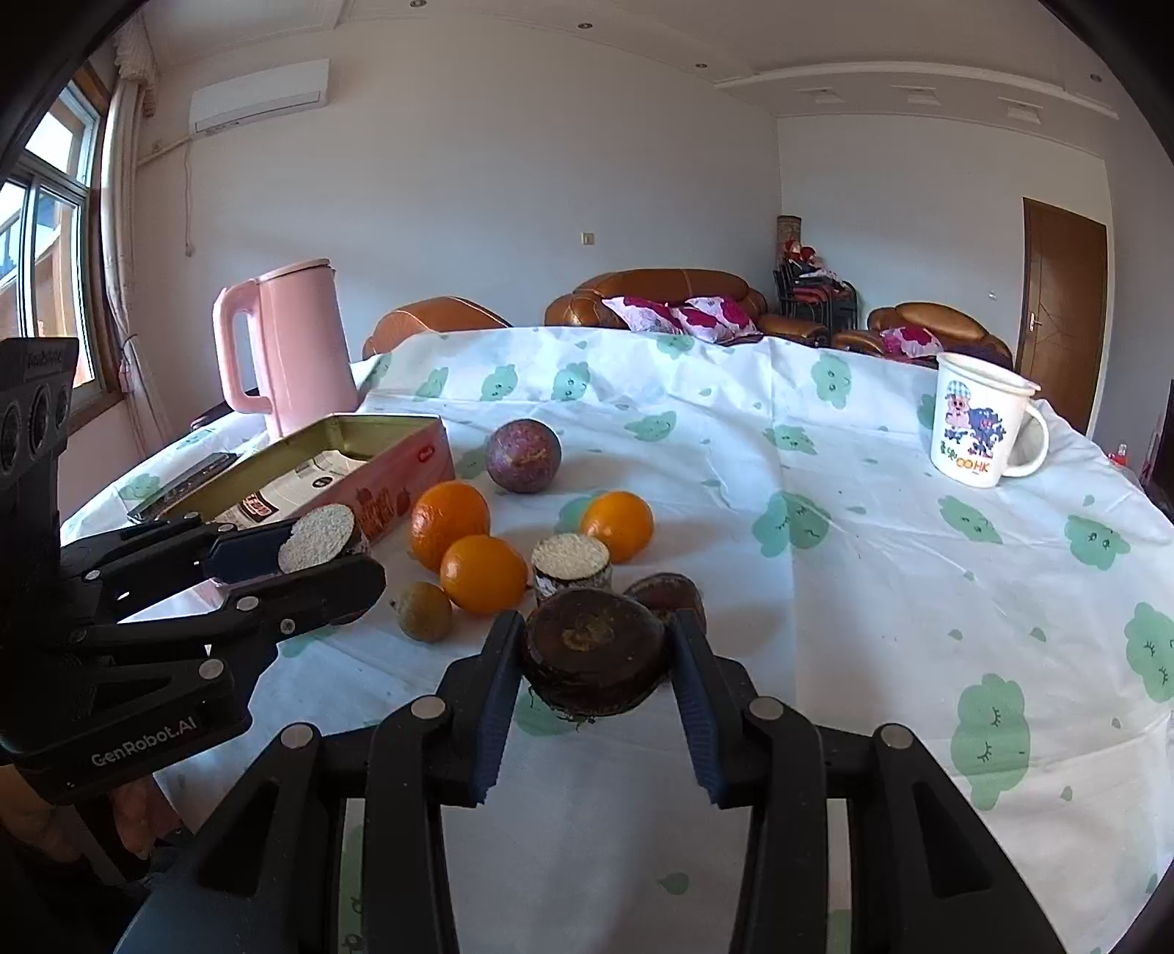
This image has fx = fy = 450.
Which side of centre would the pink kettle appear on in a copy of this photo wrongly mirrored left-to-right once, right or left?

Right.

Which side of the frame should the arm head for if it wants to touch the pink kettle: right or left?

Left.

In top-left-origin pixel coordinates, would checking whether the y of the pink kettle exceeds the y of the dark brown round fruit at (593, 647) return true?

No.

